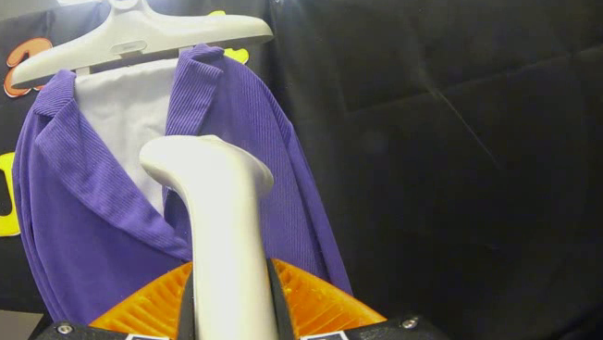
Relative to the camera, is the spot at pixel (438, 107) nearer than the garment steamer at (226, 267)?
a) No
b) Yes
a) No
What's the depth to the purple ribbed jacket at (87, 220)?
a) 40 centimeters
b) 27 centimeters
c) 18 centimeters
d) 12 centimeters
b) 27 centimeters
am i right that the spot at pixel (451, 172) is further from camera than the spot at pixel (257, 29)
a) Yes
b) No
a) Yes
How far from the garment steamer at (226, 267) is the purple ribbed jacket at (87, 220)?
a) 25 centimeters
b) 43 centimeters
a) 25 centimeters
